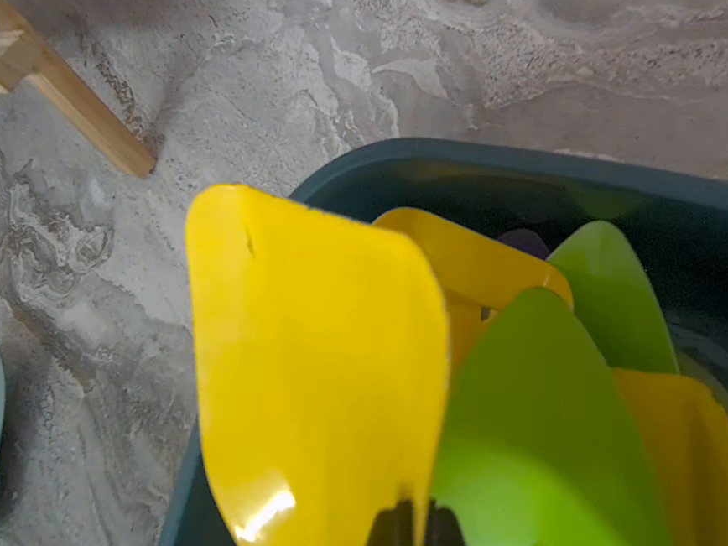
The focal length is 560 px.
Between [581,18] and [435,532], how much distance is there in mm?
175

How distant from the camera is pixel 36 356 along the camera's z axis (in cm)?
31.6

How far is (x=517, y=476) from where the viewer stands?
0.357 feet

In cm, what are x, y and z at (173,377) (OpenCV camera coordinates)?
(-8.3, 4.2, 26.6)

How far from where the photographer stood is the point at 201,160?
0.914ft

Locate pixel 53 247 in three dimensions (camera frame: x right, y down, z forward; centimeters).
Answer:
(-16.7, -1.5, 32.5)

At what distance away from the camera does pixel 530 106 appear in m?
0.198

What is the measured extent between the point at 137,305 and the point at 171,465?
0.073 metres

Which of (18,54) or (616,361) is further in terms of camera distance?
(18,54)

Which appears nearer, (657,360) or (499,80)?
(657,360)

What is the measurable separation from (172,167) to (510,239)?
18.8 centimetres

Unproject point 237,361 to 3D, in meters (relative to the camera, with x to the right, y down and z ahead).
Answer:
(-0.024, 0.015, 0.116)

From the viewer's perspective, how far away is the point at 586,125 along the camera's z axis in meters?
0.186

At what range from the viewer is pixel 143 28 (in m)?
0.318

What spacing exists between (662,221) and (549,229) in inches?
1.43

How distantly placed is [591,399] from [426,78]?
145mm

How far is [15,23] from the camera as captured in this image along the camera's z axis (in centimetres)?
22.9

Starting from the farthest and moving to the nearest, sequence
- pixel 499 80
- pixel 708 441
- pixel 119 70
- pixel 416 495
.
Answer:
pixel 119 70, pixel 499 80, pixel 708 441, pixel 416 495

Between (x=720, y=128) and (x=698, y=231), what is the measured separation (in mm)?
64

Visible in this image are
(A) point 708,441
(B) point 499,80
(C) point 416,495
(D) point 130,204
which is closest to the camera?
(C) point 416,495

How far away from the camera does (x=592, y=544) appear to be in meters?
0.107

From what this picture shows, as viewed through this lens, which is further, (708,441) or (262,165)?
(262,165)

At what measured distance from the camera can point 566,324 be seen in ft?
0.409
